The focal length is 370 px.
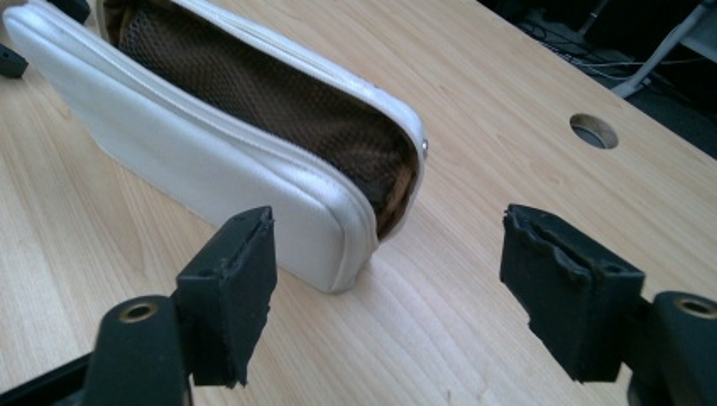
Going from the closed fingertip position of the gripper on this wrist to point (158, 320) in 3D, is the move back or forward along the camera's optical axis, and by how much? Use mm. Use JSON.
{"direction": "back", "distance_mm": 53}

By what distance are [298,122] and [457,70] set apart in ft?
0.81

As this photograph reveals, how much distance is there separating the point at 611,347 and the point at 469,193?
225 mm

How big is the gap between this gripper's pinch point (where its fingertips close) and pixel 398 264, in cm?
13.3

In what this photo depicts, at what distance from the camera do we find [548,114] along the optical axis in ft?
1.20

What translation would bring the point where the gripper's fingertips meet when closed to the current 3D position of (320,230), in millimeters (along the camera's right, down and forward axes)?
(-25, 5, 43)

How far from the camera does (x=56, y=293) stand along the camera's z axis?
19.6cm

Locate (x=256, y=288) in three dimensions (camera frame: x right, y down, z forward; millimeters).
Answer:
(-22, 19, 80)

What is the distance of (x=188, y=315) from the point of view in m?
0.07

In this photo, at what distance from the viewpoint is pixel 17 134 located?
0.25m

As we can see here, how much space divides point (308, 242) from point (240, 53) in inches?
4.57

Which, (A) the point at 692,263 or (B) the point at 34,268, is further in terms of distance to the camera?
(A) the point at 692,263

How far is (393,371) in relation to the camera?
0.20 m

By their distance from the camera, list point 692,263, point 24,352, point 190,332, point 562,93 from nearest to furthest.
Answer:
point 190,332 → point 24,352 → point 692,263 → point 562,93

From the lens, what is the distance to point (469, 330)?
223 mm

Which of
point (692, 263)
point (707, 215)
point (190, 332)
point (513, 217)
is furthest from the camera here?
point (707, 215)

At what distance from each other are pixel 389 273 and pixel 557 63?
35.4 cm

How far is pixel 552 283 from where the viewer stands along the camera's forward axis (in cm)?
7.6

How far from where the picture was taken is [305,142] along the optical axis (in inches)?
7.90

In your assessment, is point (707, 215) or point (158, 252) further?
point (707, 215)

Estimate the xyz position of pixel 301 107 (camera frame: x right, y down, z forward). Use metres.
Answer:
(-0.031, -0.052, 0.200)

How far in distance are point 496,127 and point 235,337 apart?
324mm

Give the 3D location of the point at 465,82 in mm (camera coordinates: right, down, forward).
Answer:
(110, -123, 373)

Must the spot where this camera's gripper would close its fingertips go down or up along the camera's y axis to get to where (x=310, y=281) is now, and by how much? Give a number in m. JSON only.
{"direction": "down", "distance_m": 0.040}

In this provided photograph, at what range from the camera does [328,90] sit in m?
0.20

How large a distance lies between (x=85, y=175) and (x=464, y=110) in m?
0.31

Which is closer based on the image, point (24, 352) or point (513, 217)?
point (513, 217)
